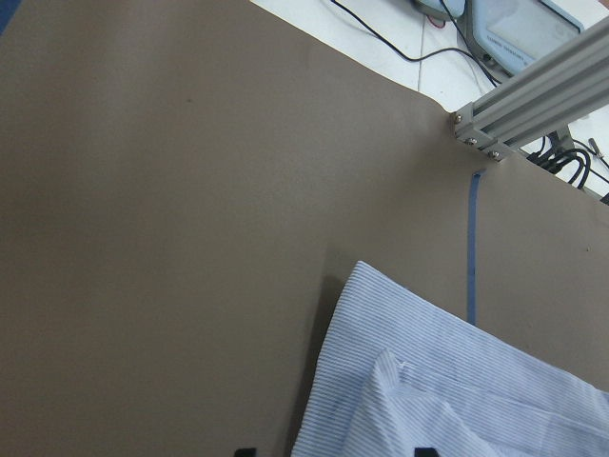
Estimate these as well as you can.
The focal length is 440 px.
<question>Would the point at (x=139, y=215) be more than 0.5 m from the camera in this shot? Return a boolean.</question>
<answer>False</answer>
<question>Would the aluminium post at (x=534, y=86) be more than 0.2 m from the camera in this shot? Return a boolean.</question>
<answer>True</answer>
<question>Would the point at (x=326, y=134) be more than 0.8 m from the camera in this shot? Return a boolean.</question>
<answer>False</answer>
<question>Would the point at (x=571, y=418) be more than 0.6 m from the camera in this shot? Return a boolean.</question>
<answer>False</answer>
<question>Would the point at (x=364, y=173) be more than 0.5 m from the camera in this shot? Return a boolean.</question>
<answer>False</answer>
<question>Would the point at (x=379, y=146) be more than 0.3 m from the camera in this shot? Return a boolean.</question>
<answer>True</answer>
